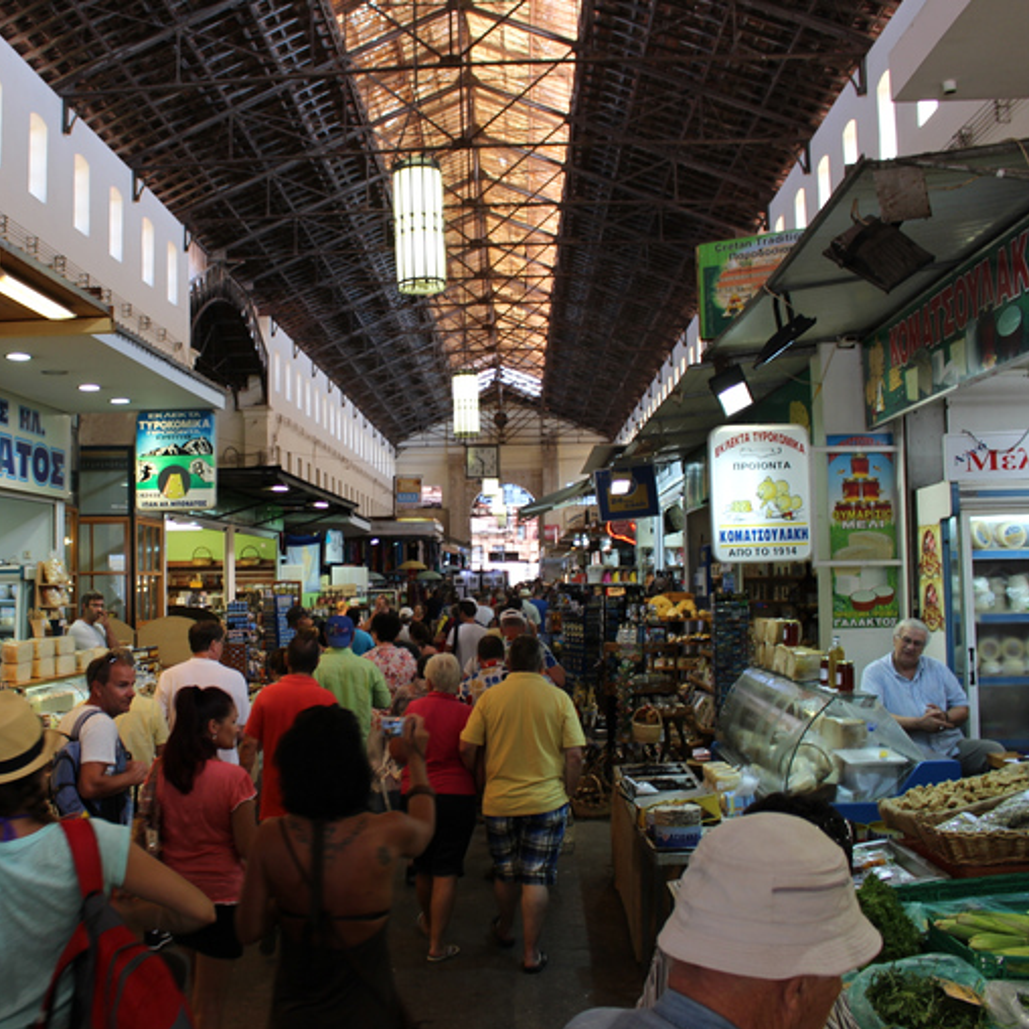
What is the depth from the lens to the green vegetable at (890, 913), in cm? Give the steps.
Edges: (874, 874), (900, 958)
Actual span across the view ≈ 26.9 cm
Apparent span = √((900 - 874)² + (958 - 874)²) = 88 px
Focal length ≈ 1010 px
Distance = focal length · actual span / apparent span = 1010 · 26.9 / 88 = 308.7 cm
